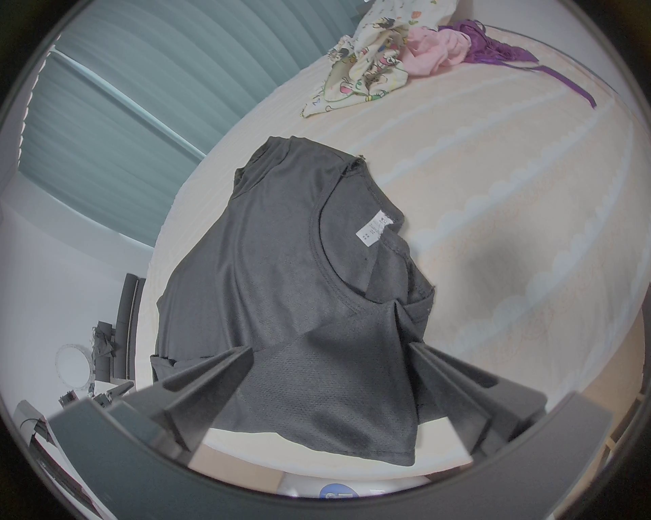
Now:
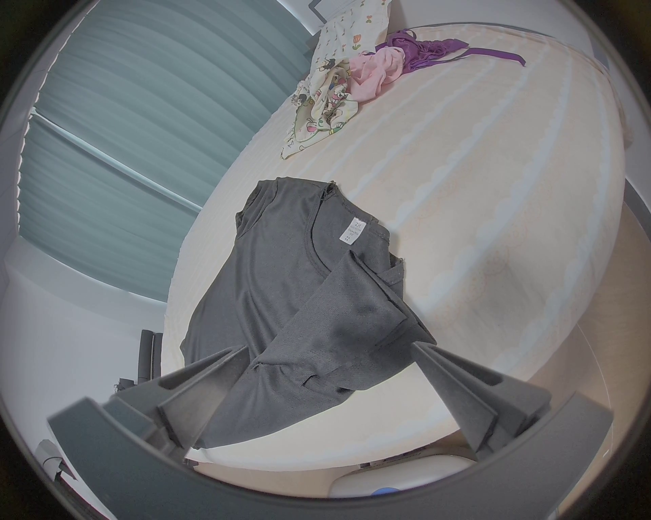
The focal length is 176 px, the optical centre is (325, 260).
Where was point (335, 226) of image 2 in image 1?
[353, 214]
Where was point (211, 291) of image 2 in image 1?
[195, 252]
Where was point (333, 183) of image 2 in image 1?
[361, 158]
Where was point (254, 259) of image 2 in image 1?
[245, 228]
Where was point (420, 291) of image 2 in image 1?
[445, 336]
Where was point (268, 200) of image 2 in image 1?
[275, 161]
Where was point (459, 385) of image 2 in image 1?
on the gripper
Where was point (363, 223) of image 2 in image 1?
[390, 221]
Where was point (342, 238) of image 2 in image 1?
[359, 234]
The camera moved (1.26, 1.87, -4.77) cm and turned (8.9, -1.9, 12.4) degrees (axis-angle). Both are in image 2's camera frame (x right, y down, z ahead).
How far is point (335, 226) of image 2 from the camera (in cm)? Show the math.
Match in image 1: (353, 214)
Lens distortion: small
Corrected for the turn = (353, 214) rotated by (-8.9, 1.9, -12.4) degrees = (351, 237)
Shift in x = 351 - 335 = 16 px
Pixels from centre = 351 - 325 = 26 px
Depth = (focal length * move right - pixels from centre * move ahead) / shift = (176 * 1.26 - 26 * (-4.77)) / 16 = (221.76 - (-124.02)) / 16 = 345.78 / 16 = 21.6 cm
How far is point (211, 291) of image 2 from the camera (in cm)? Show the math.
Match in image 1: (195, 252)
Lens distortion: too large to triangulate
Depth by eye ≈ 38.5 cm
